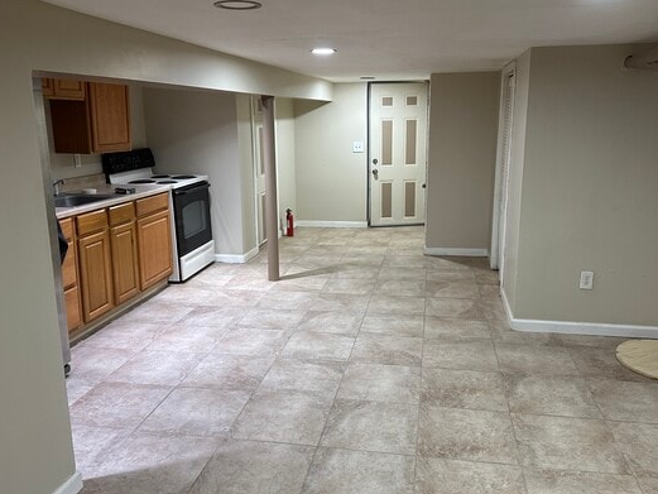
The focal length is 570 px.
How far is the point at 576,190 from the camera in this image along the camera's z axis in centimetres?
392

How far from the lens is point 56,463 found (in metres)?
2.35

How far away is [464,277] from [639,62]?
8.62 ft

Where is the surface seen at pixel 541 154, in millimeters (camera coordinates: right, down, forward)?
(1456, -633, 3917)

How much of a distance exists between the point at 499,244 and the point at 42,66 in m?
4.55

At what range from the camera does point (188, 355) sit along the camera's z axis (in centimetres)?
384

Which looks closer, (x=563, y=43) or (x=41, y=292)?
(x=41, y=292)

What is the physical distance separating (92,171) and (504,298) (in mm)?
3706

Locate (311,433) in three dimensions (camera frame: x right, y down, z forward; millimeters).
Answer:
(-88, 935, 2880)

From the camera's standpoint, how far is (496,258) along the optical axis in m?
5.83

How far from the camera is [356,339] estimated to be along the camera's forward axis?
4.10 meters

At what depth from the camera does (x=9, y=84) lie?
77.7 inches

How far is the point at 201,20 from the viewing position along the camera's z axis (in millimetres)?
2543

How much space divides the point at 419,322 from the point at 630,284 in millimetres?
1509

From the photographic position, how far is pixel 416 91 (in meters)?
7.56

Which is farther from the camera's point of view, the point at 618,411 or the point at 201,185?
the point at 201,185

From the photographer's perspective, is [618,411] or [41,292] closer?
[41,292]

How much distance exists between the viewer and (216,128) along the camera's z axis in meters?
5.82

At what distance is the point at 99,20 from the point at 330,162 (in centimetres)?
578

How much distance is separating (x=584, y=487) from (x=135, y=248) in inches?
143

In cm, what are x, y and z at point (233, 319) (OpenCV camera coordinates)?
(-75, 56, 452)

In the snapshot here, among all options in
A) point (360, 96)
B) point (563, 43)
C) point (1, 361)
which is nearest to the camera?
point (1, 361)

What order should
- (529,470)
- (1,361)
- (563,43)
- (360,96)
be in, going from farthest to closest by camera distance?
(360,96) → (563,43) → (529,470) → (1,361)
